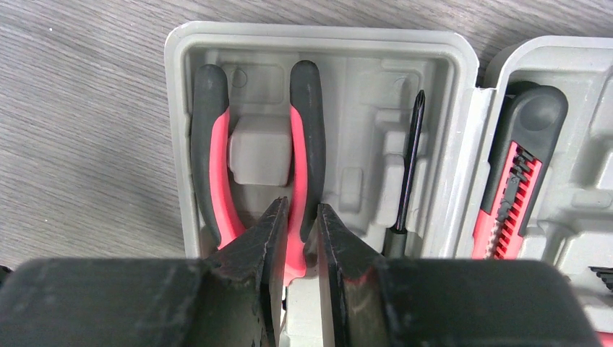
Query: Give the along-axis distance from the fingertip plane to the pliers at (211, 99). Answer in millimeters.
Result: 21 mm
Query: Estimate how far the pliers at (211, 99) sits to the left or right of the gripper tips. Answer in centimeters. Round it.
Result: left by 4 cm
